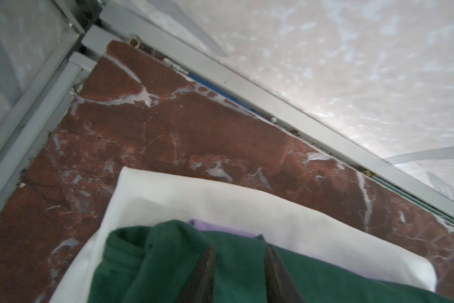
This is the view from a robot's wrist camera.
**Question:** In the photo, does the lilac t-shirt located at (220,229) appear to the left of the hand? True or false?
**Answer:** true

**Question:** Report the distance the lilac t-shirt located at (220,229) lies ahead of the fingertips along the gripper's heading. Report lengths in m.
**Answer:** 0.034m.

